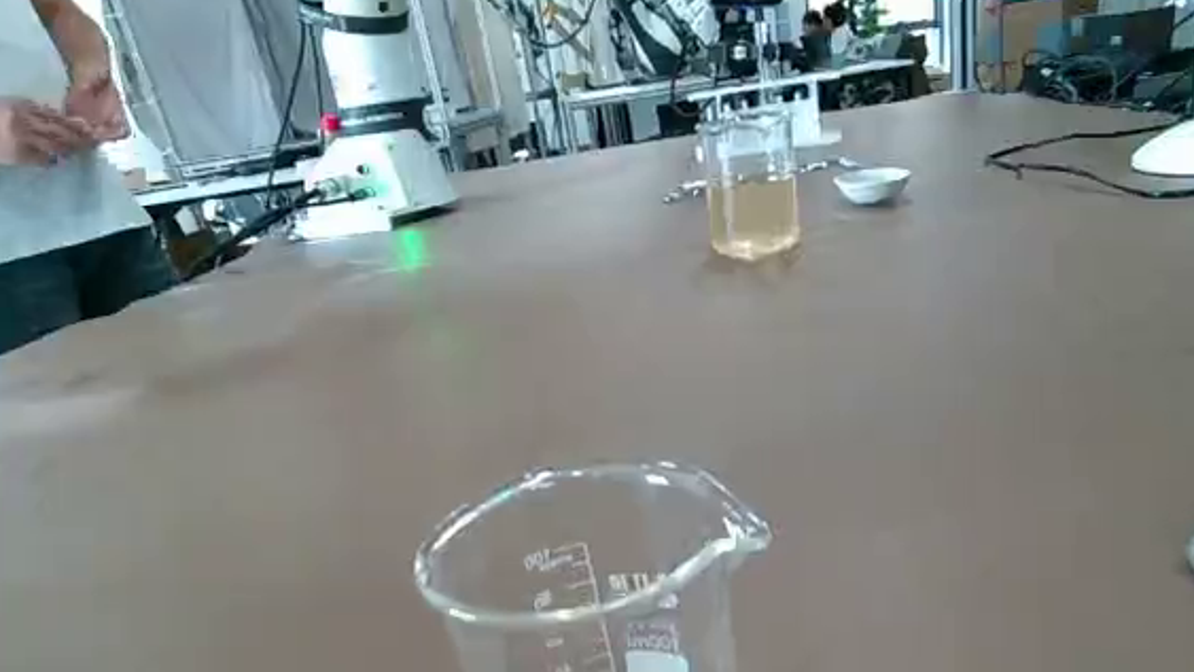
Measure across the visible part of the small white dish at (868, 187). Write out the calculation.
Actual size ≈ 6.0 cm
Opposite edges: (836, 186), (904, 186)
Size in the image = 904 - 836 = 68 px
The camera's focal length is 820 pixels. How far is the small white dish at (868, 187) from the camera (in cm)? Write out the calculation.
Depth = focal length * actual size / size in the image = 820 * 6.0 / 68 = 72.4 cm
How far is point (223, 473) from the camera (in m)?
0.393
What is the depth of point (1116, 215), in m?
0.603
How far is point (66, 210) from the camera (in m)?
1.151
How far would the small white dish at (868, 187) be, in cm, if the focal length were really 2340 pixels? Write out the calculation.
Depth = focal length * actual size / size in the image = 2340 * 6.0 / 68 = 206.5 cm
